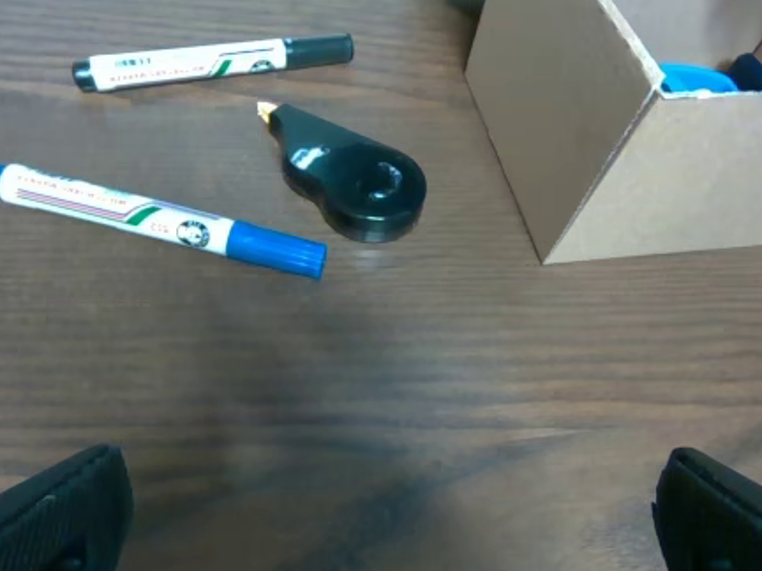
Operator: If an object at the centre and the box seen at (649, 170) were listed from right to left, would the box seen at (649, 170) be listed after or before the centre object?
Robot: before
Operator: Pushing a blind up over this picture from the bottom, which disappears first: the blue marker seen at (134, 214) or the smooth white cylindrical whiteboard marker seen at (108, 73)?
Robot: the blue marker
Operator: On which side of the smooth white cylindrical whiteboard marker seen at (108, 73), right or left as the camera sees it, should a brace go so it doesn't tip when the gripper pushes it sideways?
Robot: left
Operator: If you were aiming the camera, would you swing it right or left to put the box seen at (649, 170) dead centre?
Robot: right
